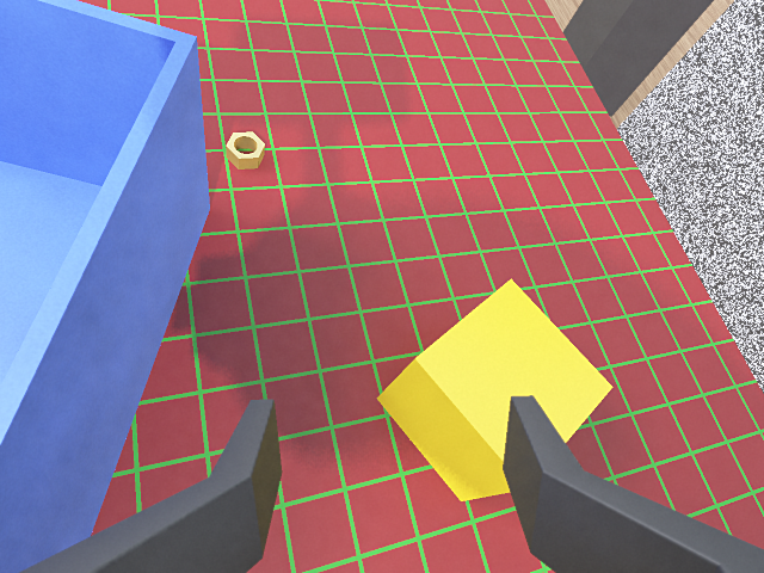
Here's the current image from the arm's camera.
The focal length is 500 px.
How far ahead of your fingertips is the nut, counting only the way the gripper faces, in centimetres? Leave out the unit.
13.0

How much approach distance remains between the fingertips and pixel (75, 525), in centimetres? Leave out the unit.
1.2

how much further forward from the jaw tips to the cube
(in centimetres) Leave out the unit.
3.5

